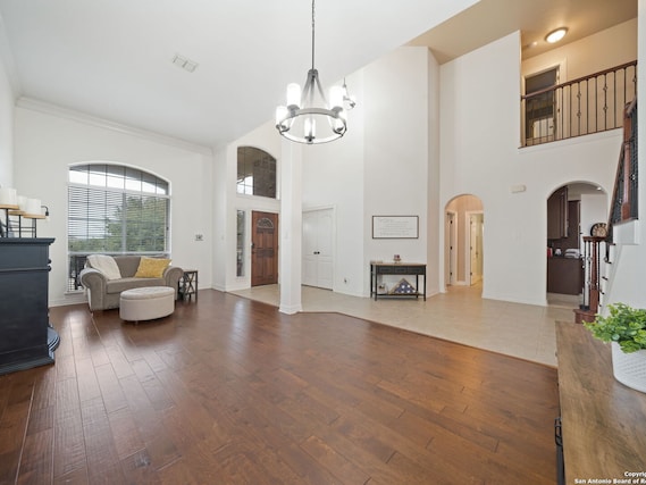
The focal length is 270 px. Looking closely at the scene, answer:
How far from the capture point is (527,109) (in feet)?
22.0

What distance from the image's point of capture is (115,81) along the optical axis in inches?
140

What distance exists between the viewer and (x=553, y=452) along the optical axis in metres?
1.52

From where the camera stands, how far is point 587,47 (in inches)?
232

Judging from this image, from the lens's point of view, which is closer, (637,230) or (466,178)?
(637,230)

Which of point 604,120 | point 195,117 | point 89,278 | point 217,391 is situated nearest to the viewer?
point 217,391

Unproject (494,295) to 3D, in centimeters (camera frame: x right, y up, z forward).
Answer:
(339, -106, 562)

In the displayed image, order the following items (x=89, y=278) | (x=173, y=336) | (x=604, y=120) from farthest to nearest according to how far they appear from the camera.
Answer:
(x=604, y=120) > (x=89, y=278) > (x=173, y=336)

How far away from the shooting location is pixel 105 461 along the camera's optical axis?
1315 mm

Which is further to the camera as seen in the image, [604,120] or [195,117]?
[604,120]

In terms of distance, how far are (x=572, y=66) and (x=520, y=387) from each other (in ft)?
23.8

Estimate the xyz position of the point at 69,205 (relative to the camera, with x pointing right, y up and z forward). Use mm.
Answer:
(-4413, 652, 4473)

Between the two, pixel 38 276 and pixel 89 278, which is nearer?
pixel 38 276

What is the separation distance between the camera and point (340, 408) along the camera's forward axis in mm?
1841

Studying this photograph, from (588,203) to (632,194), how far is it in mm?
5671

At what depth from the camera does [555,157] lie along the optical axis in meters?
5.11

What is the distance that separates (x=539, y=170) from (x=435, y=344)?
427 cm

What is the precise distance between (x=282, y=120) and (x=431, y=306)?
4.02 m

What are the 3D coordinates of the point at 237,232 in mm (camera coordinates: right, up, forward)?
(-2021, 241, 6259)

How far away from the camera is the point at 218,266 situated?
20.0 ft

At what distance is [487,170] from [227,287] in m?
6.01

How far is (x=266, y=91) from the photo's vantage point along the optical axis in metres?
3.82

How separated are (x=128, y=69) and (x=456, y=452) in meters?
4.96
